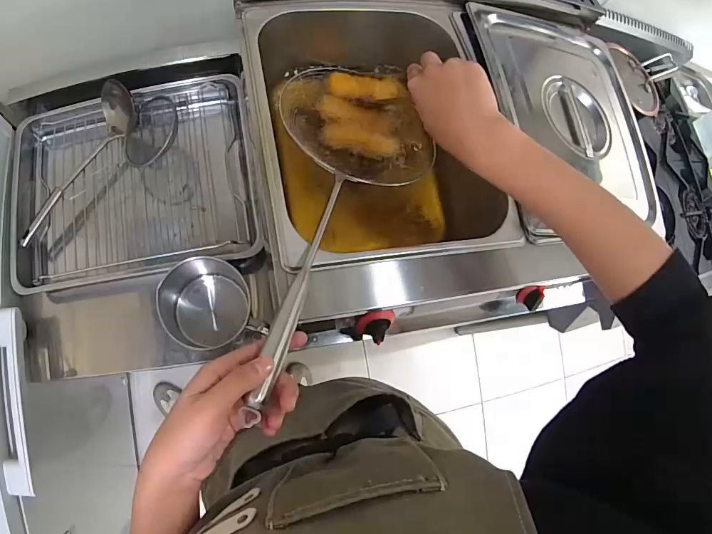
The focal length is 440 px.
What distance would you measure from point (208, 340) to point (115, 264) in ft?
0.664

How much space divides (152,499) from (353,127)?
0.476 metres

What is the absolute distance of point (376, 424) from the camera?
45.7 cm

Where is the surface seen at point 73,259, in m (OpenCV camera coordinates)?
(-0.474, -0.022, 0.626)

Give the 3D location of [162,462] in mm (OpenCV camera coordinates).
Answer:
(-131, 136, 260)

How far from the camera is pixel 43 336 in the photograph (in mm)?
575

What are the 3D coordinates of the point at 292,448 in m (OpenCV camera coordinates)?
(-0.065, 0.195, 0.437)

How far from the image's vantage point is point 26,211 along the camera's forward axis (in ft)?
1.849

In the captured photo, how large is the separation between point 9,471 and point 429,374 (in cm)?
126.7

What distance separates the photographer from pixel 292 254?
39.6 centimetres

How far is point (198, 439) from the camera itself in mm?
266

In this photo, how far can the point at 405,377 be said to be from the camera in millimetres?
1412

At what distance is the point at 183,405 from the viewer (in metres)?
0.273

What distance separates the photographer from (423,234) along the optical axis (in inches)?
22.37

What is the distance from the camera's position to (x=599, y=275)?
31.1cm
